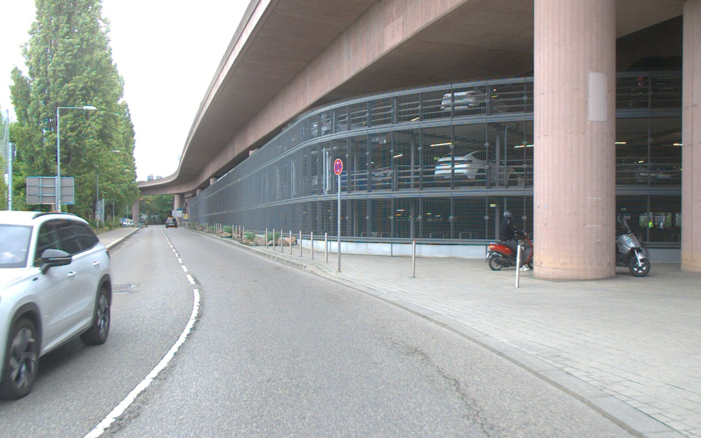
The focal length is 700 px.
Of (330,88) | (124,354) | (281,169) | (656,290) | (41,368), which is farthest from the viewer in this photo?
(281,169)

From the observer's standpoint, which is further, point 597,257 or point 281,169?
point 281,169

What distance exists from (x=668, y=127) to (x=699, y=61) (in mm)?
9345

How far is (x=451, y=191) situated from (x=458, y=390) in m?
20.8

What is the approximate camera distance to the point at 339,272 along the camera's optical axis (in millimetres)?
19099

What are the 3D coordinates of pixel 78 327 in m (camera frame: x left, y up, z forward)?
(3.08, -1.18, 8.05)

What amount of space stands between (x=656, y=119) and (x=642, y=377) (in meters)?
21.1

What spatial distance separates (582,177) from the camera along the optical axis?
16.5 m

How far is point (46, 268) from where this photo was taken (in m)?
7.23

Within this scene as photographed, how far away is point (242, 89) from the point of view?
49.4 meters

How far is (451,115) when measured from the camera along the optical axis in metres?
26.6

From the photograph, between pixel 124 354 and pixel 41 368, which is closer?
pixel 41 368

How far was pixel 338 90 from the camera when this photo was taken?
3541 cm

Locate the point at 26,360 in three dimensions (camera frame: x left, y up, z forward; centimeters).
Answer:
(296, -123, 651)

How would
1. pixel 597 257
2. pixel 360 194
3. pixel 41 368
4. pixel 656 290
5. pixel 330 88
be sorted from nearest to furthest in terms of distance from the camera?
pixel 41 368 → pixel 656 290 → pixel 597 257 → pixel 360 194 → pixel 330 88

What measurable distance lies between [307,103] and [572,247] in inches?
1060

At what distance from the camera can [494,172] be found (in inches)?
1141

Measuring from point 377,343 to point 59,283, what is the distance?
361 cm

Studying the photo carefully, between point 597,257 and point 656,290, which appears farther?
point 597,257

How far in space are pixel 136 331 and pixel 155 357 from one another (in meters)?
2.21

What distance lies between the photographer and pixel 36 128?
56100 mm

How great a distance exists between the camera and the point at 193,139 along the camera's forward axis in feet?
264

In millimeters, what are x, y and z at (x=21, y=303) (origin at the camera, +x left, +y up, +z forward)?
(3015, -740, 6536)
